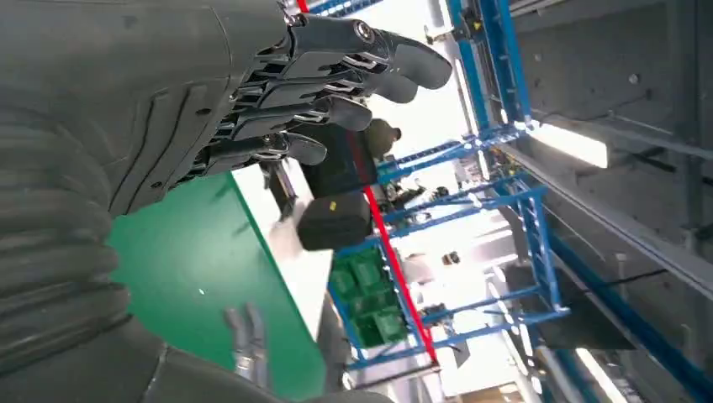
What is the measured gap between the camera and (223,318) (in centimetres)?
61.7
